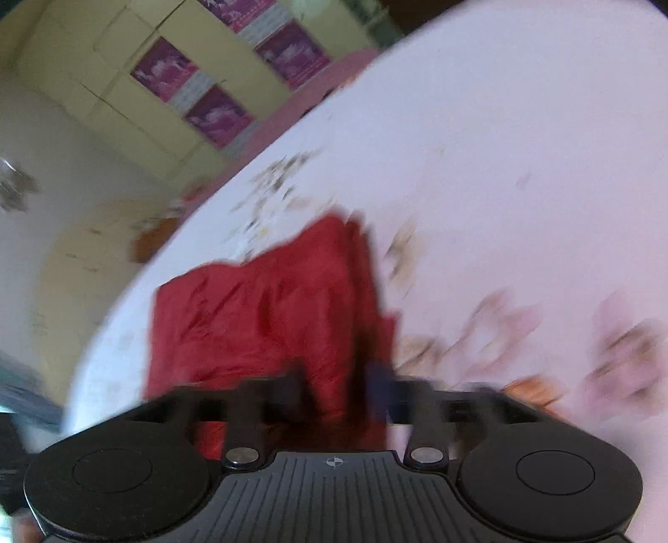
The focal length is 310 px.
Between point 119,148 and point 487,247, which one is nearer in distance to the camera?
point 487,247

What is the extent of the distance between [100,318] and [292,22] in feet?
7.41

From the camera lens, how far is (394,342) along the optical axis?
0.633 feet

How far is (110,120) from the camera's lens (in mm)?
1856

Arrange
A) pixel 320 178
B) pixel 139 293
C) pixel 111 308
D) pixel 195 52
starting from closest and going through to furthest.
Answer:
pixel 320 178 < pixel 139 293 < pixel 111 308 < pixel 195 52

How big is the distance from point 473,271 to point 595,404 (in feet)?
0.36

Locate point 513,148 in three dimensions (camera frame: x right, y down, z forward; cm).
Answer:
(15.0, -10.6, 22.1)

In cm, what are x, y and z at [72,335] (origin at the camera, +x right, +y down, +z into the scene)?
(-126.0, 27.8, 111.0)

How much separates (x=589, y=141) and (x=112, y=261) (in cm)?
205.0

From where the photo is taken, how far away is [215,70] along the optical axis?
1876 millimetres

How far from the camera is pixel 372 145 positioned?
35.3cm

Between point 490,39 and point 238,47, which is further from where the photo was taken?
point 238,47

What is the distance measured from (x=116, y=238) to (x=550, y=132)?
2.14m

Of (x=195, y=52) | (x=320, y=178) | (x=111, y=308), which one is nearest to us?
(x=320, y=178)

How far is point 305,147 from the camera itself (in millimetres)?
470

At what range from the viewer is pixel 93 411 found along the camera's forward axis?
1.698ft

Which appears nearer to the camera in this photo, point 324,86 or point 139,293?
point 139,293

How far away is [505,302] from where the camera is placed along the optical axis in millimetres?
160

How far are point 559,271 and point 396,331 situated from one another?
10.9 centimetres

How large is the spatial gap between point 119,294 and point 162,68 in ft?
5.42

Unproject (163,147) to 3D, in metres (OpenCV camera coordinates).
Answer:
(-1.388, -1.038, 2.182)

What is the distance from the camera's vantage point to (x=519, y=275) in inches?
6.40

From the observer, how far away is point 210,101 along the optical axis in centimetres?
203.9
